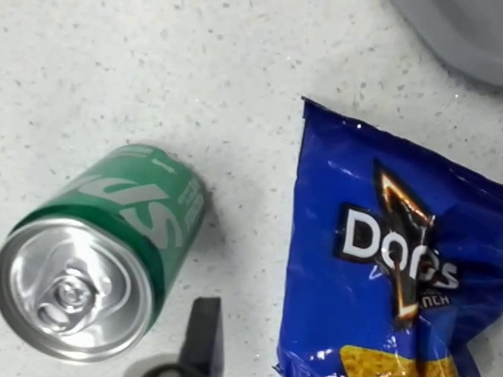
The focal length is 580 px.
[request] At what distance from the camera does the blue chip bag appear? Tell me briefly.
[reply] Around 227 mm.
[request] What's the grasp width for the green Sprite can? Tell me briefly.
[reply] Looks like 51 mm.
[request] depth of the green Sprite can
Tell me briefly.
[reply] 186 mm or so.
